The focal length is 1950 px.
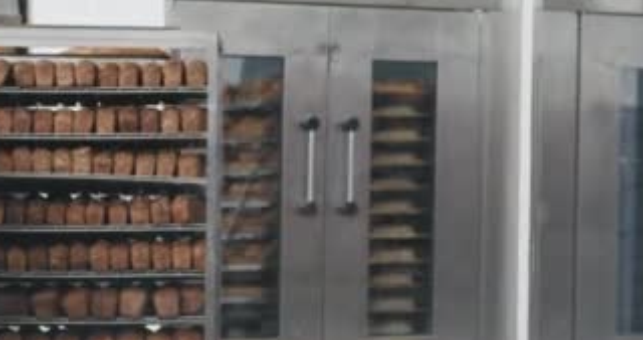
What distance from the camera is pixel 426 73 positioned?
324 inches

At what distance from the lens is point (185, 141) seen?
21.1ft

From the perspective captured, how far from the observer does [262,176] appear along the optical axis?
315 inches

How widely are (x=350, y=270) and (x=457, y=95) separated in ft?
2.89

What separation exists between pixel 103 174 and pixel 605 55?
2864 millimetres

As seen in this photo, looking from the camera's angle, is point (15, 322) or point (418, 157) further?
point (418, 157)

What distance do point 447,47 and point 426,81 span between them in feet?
0.55

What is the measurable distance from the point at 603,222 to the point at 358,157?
44.1 inches

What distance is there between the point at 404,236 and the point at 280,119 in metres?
0.74

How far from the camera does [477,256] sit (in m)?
8.35

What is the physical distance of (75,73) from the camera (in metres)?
6.26

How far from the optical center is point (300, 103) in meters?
8.01

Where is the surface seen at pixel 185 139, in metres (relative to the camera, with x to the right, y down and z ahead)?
(-0.44, -0.10, 6.31)

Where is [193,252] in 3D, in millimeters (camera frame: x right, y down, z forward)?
(-411, 265, 6294)

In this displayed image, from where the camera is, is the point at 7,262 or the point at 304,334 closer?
the point at 7,262

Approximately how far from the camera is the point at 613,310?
27.5 ft

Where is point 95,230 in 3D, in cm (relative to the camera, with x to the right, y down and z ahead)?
(-73, 19, 627)

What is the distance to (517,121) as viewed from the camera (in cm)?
833

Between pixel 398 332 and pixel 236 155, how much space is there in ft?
3.40

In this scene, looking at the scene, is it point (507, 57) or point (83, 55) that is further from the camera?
point (507, 57)

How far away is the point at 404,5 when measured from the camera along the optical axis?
820 cm
